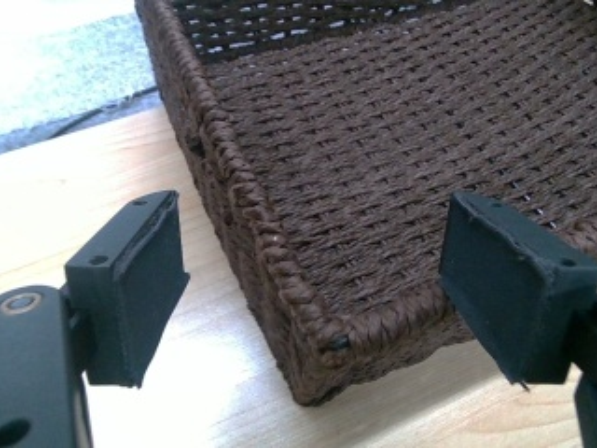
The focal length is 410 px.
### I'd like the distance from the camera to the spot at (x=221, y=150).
In this image, the depth of the spot at (x=221, y=150) is roughly 159 mm.

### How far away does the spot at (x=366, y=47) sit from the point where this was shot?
Measured from the camera, the spot at (x=366, y=47) is 325 mm away.

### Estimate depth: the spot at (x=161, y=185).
Relative to the camera, the spot at (x=161, y=185) sits at a depth of 260 mm.

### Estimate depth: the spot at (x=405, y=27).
The estimated depth of the spot at (x=405, y=27) from the camera is 341 mm.

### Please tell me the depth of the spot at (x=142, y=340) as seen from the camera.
The spot at (x=142, y=340) lies at roughly 82 mm from the camera.

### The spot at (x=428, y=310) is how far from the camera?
The range from the camera to the spot at (x=428, y=310) is 127 mm.

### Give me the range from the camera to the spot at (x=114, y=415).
The range from the camera to the spot at (x=114, y=415) is 193 mm.

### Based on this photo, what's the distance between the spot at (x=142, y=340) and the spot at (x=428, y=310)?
Taking depth into account, the spot at (x=142, y=340) and the spot at (x=428, y=310) are 85 mm apart.

